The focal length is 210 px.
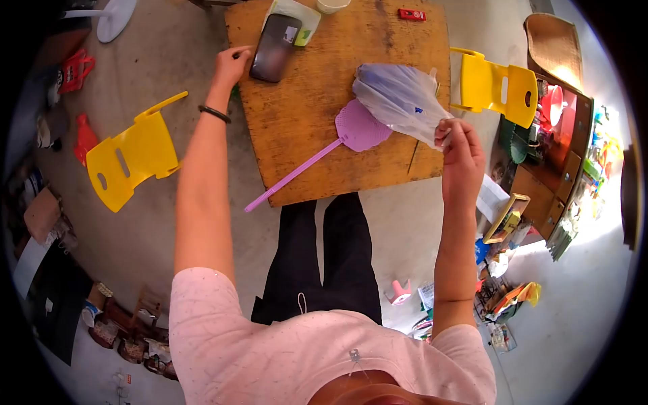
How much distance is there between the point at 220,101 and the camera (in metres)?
0.308

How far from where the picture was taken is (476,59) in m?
0.609

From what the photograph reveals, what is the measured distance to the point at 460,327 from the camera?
21.9 centimetres

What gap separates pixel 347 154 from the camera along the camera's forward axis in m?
0.574

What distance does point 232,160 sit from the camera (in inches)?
42.22

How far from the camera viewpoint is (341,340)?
0.212m

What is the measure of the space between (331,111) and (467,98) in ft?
2.532

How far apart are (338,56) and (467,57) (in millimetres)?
737

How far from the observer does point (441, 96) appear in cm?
49.0

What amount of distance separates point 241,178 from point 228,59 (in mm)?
882

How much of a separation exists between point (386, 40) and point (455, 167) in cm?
40.4

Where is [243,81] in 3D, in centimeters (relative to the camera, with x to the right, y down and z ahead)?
(-19.0, -28.5, 42.1)

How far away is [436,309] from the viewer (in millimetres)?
322

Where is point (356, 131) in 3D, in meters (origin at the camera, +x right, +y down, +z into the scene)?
(0.094, -0.177, 0.531)

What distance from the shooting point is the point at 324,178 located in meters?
0.609

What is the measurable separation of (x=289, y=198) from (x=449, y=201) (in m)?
0.462

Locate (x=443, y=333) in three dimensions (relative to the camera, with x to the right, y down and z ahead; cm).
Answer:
(19.3, 21.3, 23.3)
